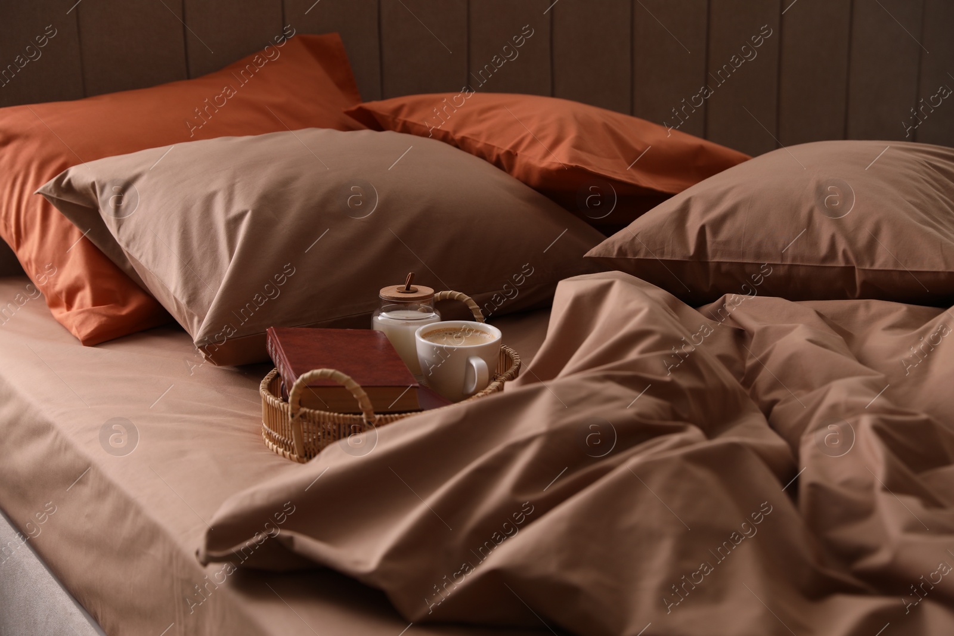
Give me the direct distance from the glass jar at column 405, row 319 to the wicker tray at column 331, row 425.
19.8 cm
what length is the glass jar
10.3 cm
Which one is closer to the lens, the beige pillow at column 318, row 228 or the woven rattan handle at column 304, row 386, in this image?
the woven rattan handle
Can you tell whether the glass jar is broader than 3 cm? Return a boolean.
true
